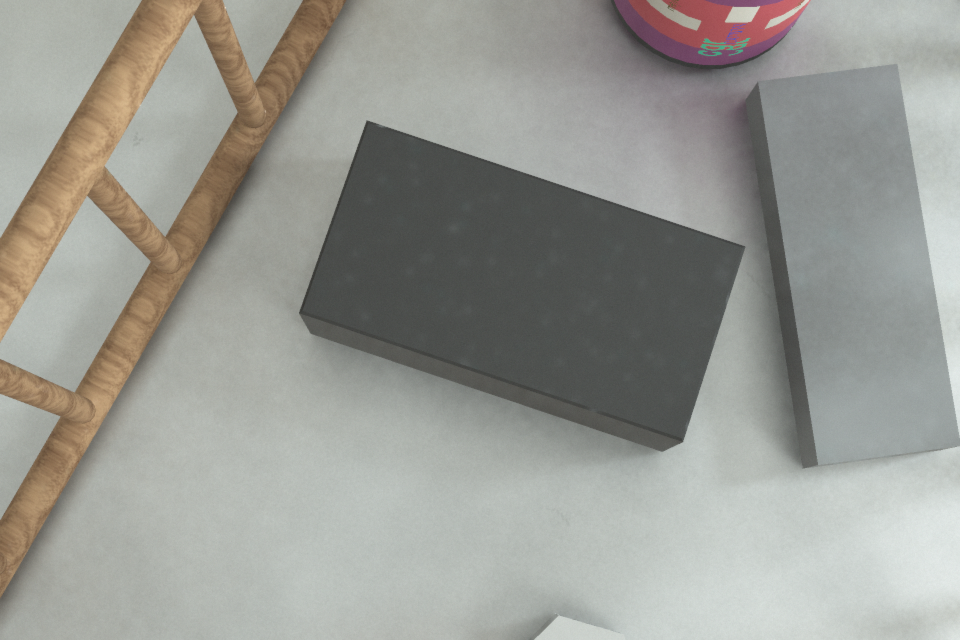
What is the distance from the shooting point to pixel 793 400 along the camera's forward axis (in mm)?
523

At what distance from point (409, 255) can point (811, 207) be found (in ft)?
0.381

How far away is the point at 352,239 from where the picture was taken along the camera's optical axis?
0.481 metres

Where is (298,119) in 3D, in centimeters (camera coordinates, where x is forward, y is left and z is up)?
(53.3, 5.3, 5.8)

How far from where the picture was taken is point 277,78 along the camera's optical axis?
0.521 m

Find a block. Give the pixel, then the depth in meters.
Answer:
[851,267], 0.509 meters

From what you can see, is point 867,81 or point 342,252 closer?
point 342,252

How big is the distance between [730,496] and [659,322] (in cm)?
6.9

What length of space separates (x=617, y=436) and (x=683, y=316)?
5.4 centimetres

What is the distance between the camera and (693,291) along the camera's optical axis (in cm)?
48.2

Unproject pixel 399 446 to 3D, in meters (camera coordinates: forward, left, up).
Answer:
(0.521, 0.023, -0.036)

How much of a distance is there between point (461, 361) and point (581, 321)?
0.033 meters

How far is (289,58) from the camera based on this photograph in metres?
0.522

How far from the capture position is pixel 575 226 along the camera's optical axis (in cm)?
48.3

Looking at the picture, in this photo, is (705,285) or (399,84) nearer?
(705,285)

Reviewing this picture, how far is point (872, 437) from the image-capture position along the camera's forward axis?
503mm

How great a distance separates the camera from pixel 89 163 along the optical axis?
0.379 m
